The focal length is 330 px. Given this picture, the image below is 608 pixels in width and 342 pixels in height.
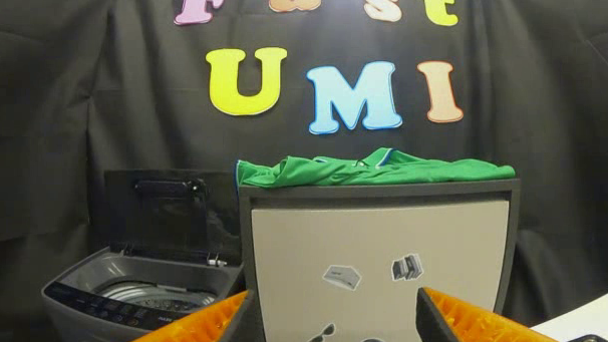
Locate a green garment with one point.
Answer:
(375, 169)

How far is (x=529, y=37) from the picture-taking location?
3.238 ft

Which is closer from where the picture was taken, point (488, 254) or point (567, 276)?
point (488, 254)

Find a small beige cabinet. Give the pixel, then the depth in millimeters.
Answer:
(379,286), 441 millimeters

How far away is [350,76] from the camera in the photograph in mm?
1260

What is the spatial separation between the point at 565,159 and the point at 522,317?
70.5cm

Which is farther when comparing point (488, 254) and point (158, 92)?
point (158, 92)

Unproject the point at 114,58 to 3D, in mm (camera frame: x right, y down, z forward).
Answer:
(-799, -511, 1123)

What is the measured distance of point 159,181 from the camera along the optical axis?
721 mm

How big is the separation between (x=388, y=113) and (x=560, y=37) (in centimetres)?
78.2

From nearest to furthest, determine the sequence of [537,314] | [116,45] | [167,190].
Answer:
[167,190], [537,314], [116,45]

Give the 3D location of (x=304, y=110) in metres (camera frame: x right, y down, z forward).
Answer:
(-0.001, -0.267, 1.259)

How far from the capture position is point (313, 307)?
454 mm

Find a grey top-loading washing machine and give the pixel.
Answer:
[135, 300]

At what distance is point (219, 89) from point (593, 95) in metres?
1.374

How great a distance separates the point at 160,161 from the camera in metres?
1.163

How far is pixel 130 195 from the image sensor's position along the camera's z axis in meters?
0.736

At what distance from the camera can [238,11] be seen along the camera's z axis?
4.165 ft

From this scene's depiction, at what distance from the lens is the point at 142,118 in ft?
3.781

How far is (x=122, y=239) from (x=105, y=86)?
0.749m
